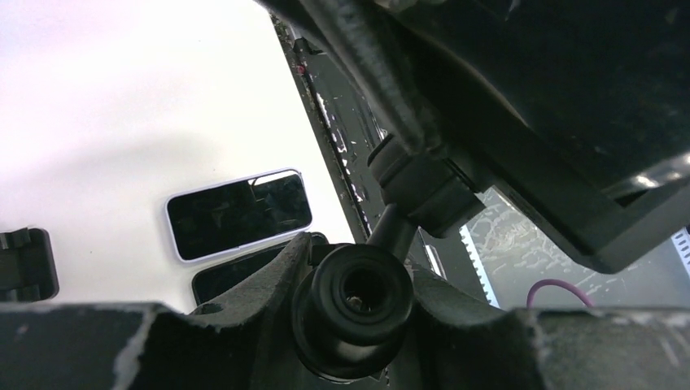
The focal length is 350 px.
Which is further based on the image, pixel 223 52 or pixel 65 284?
pixel 223 52

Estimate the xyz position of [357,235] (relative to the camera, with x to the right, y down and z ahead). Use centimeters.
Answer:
(0.8, 4.7, 42.4)

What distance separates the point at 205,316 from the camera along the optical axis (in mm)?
65

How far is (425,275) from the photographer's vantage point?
0.10m

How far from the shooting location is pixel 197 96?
1.331ft

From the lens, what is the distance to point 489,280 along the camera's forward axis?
453mm

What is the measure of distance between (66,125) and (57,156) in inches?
1.35

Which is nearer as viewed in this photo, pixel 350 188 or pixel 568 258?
pixel 350 188

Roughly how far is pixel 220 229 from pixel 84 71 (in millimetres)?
228

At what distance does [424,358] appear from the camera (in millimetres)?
69

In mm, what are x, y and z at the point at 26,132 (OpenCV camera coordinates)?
(-331, -66, 355)

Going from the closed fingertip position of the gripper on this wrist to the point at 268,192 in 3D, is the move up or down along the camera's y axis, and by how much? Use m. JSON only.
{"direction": "up", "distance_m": 0.023}

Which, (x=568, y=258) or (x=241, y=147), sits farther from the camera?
(x=568, y=258)

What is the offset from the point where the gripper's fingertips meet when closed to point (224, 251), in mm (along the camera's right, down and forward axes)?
(-133, 40, 225)

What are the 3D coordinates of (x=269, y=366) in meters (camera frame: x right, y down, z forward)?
(-0.017, 0.036, 0.074)

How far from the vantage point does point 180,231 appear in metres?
0.37

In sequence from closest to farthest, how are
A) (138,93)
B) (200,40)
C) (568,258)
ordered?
1. (138,93)
2. (200,40)
3. (568,258)

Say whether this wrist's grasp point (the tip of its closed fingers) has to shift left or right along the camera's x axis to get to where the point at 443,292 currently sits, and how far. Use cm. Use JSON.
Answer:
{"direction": "right", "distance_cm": 2.4}

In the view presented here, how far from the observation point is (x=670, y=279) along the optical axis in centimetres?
52.9

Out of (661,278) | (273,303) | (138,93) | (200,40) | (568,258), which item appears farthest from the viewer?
(661,278)

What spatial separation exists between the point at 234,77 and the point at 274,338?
15.88 inches

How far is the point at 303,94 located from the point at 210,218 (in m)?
0.19

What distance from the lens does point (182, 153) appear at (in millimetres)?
390

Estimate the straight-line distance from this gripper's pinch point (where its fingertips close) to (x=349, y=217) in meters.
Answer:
0.28

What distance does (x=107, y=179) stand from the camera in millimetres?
366

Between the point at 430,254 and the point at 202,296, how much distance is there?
26.7 cm

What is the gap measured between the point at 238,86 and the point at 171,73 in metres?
0.08
